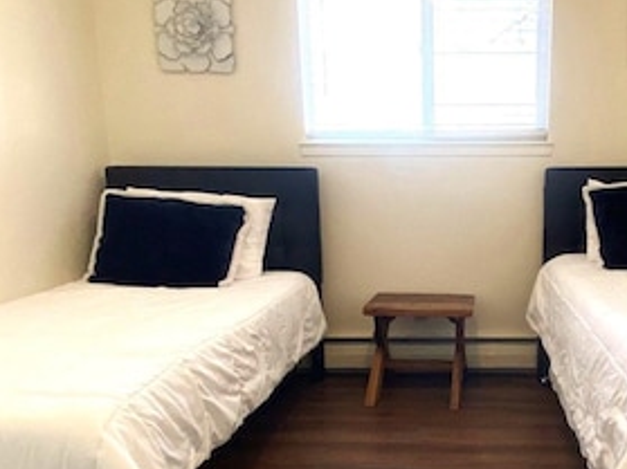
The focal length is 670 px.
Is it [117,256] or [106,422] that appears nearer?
[106,422]

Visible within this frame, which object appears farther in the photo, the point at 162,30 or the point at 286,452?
the point at 162,30

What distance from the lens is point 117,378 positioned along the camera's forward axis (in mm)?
1621

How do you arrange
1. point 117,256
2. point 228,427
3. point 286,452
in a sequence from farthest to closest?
point 117,256, point 286,452, point 228,427

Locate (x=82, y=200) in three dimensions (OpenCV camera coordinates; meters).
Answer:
(-1.01, -0.13, 3.38)

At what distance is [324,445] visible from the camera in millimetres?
2568

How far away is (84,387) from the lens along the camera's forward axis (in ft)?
5.08

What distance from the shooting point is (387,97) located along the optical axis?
3.43 metres

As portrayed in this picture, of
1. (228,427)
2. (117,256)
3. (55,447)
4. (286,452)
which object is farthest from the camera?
(117,256)

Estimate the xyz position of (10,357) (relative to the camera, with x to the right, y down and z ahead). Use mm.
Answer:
(-729, 320, 1835)

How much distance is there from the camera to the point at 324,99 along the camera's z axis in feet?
11.5

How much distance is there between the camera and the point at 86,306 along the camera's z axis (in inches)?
99.6

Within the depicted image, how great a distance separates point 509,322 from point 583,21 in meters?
1.47

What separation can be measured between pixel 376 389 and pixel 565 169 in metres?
1.37

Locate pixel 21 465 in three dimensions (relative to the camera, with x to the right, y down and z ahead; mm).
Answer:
(-554, 460, 1411)

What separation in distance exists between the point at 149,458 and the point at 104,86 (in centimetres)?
251

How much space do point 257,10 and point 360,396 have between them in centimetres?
187

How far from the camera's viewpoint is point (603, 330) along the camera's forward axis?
5.98 ft

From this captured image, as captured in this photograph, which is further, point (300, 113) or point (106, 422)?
point (300, 113)

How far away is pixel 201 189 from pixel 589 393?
2169 mm

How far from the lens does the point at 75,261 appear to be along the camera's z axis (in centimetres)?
330

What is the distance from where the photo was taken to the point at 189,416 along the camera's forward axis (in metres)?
1.74

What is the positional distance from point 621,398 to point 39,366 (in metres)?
1.39
